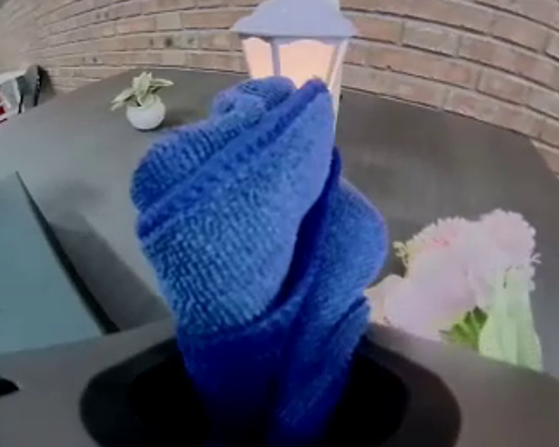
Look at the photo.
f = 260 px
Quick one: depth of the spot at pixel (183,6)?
The spot at pixel (183,6) has a depth from the camera of 56.0 centimetres.
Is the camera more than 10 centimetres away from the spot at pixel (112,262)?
yes
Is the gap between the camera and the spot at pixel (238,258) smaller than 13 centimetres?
yes
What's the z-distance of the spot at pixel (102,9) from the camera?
The spot at pixel (102,9) appears at a camera distance of 66.2 centimetres.
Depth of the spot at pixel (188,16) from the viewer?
The image puts the spot at pixel (188,16) at a depth of 57.6 centimetres.
